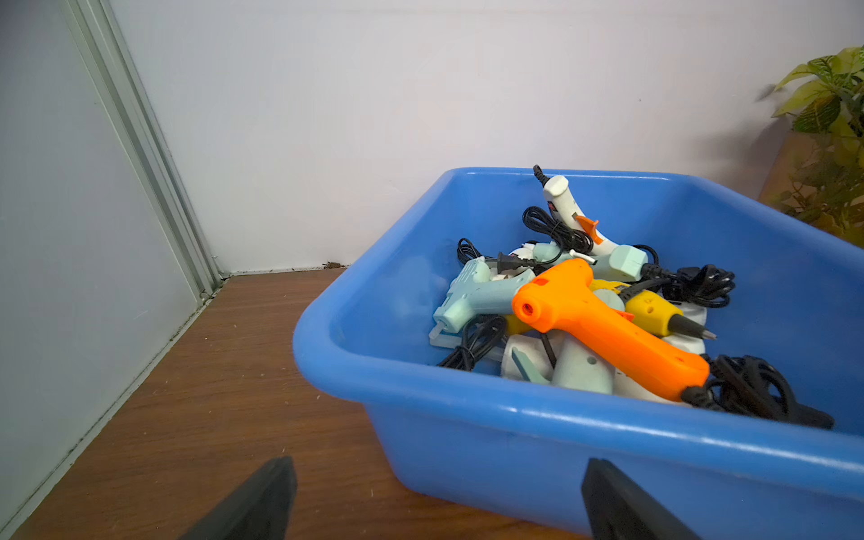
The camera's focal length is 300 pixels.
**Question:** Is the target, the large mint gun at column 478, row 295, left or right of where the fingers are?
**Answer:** right

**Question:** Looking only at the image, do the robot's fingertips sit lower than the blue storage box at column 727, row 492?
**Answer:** no

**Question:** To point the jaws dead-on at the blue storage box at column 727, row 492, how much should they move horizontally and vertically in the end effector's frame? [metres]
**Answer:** 0.112 m to the right, then 0.026 m down

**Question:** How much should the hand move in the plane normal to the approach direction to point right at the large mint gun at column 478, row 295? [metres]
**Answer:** 0.043 m to the right, then 0.042 m down

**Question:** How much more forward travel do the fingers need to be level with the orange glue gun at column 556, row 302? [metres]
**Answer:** 0.118 m

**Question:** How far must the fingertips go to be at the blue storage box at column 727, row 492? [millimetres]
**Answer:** 115 mm

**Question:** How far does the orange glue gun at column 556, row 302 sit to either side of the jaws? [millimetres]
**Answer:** 84 mm to the right

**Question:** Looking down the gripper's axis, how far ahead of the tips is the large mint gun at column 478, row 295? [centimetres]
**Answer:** 18.7 cm

